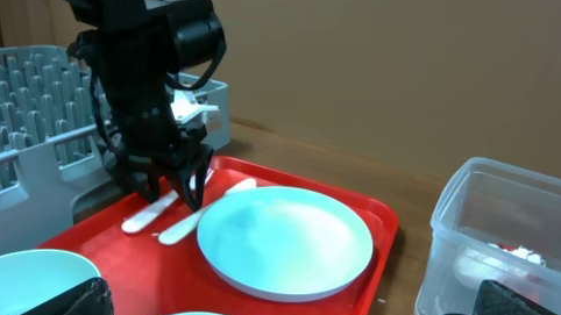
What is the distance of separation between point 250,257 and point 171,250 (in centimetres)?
8.2

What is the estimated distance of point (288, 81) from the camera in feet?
2.20

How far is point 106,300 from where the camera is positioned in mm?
94

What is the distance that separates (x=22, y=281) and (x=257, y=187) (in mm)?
254

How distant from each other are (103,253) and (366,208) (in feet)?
1.01

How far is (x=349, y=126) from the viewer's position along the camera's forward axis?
2.105 feet

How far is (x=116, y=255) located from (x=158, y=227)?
5.6 cm

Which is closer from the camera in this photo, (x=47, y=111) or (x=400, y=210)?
(x=400, y=210)

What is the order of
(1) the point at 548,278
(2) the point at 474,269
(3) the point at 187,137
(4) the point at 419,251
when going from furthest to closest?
(4) the point at 419,251, (3) the point at 187,137, (2) the point at 474,269, (1) the point at 548,278

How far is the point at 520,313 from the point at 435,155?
54.8 centimetres

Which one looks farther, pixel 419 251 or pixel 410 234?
pixel 410 234

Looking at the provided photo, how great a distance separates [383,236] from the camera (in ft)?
1.43

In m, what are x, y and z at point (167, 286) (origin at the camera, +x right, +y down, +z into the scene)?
(-0.103, 0.118, 0.345)

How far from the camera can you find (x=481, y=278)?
273mm

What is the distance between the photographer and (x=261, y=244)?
0.40 meters

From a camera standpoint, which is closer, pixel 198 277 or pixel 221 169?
pixel 198 277

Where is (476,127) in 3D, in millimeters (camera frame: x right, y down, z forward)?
(287, -44, 542)

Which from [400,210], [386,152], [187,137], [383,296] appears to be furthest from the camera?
[386,152]

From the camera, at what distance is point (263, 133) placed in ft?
2.36

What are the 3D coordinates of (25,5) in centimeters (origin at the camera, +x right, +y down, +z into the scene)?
(-58.3, -34.8, 87.5)

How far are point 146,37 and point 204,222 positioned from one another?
194mm

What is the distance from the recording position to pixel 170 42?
0.31m

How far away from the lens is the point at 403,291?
1.192 ft
